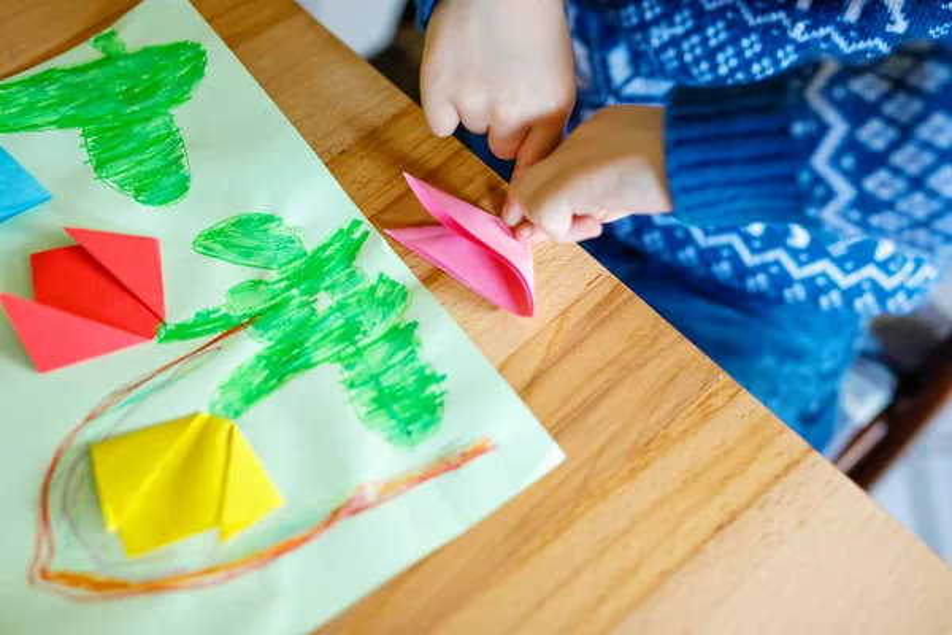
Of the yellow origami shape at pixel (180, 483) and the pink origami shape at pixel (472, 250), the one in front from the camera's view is the yellow origami shape.
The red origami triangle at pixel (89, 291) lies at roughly 44.7 cm from the camera.
